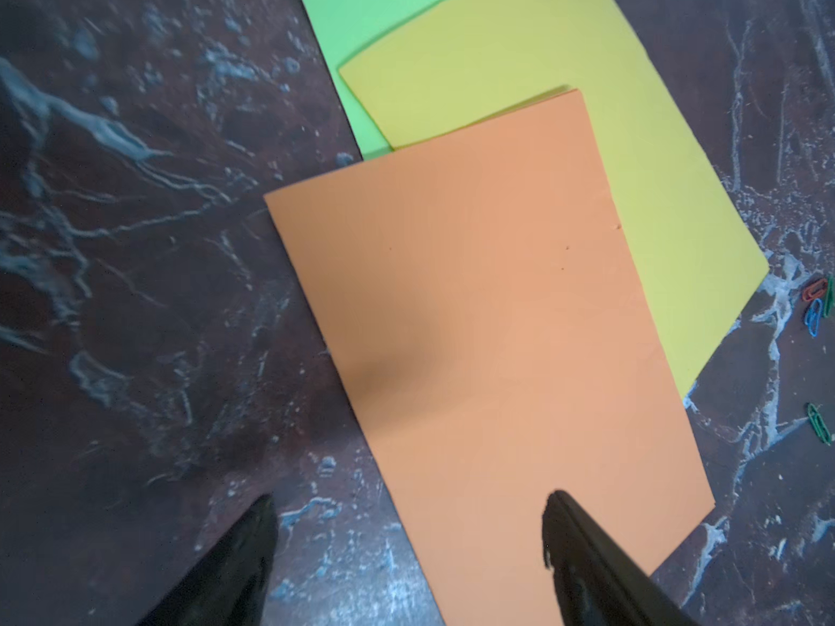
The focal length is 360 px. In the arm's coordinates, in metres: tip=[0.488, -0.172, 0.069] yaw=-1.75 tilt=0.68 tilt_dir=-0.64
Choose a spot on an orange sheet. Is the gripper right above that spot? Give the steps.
Orange sheet: pixel (484, 344)
Spot straight below the gripper: (375, 461)
Offset right in the image ≈ 0.045 m
Offset up in the image ≈ 0.041 m
Image right, in the arm's axes = (cos(yaw), sin(yaw)) = (cos(-1.75), sin(-1.75)) = (-0.178, -0.984)
Image up, in the arm's axes = (-sin(yaw), cos(yaw)) = (0.984, -0.178)
Move = offset right × image right + offset up × image up = 0.045 × (-0.178, -0.984) + 0.041 × (0.984, -0.178) = (0.032, -0.052) m
New position = tip + move = (0.488, -0.172) + (0.032, -0.052) = (0.520, -0.224) m
Distance to move = √(0.032² + (-0.052)²) = 0.061 m
Lined up (within 0.02 m)? 0.061 ≥ 0.02, so no
